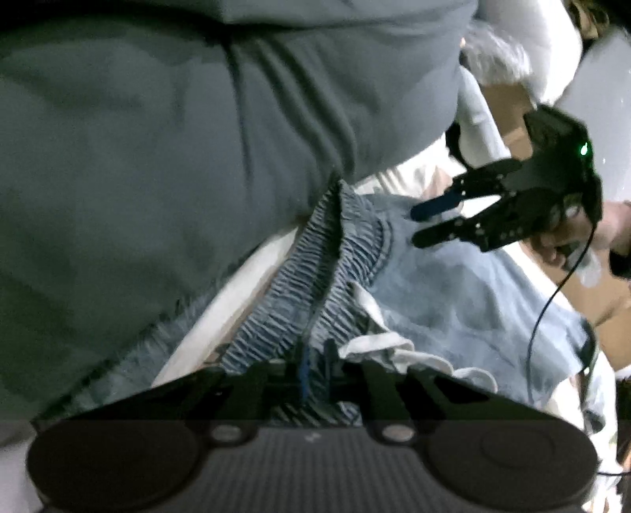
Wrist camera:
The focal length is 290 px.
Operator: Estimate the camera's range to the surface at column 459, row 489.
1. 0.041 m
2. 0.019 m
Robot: 1
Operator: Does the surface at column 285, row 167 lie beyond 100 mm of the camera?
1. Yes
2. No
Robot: 1
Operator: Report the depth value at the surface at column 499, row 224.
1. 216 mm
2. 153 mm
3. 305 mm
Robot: 1
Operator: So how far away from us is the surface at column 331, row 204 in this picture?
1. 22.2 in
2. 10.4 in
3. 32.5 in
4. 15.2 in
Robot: 2
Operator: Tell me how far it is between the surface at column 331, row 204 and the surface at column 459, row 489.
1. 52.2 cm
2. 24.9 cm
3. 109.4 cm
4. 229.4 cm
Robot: 2
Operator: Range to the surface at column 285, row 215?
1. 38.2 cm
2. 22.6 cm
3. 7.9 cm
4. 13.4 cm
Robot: 2
